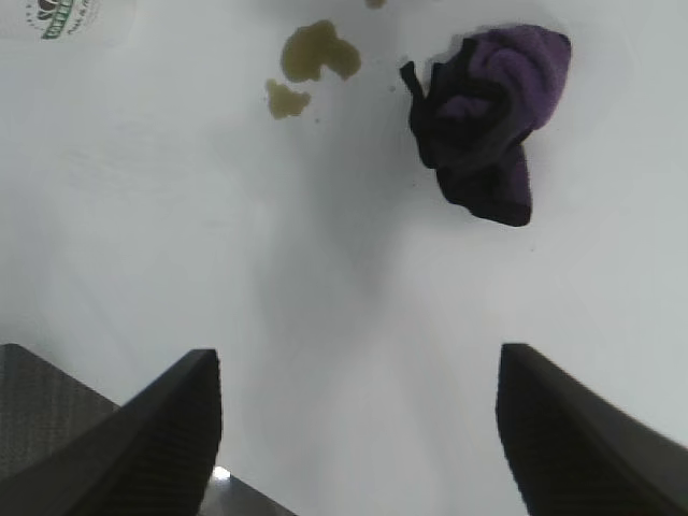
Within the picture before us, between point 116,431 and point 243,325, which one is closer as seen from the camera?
point 116,431

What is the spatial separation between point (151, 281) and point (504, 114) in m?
0.28

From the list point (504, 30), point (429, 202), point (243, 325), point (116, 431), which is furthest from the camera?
point (243, 325)

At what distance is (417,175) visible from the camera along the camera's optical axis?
12.19 inches

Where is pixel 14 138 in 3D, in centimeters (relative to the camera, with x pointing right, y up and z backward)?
(-27.0, 8.7, -45.1)

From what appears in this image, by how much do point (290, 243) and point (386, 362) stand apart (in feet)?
0.31

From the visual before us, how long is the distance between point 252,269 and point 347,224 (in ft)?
0.25

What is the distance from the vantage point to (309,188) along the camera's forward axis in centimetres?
34.0

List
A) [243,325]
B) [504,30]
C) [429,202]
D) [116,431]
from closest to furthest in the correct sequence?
[116,431] < [504,30] < [429,202] < [243,325]

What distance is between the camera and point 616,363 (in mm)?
275

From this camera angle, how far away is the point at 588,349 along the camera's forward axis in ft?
0.92

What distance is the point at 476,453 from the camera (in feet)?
1.01

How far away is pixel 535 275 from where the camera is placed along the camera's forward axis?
0.29 m

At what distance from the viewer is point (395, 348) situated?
32.5 cm

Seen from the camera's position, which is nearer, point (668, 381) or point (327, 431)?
point (668, 381)

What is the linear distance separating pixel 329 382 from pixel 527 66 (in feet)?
0.70

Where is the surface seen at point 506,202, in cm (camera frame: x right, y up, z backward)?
(7.4, 2.0, -25.8)

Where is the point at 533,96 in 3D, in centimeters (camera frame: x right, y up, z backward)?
(7.9, 6.3, -23.5)

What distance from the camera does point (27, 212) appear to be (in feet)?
1.48

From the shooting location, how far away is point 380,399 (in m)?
0.33

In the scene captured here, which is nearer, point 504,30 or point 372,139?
point 504,30

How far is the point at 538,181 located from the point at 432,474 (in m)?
0.18

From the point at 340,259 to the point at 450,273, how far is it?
2.71 inches
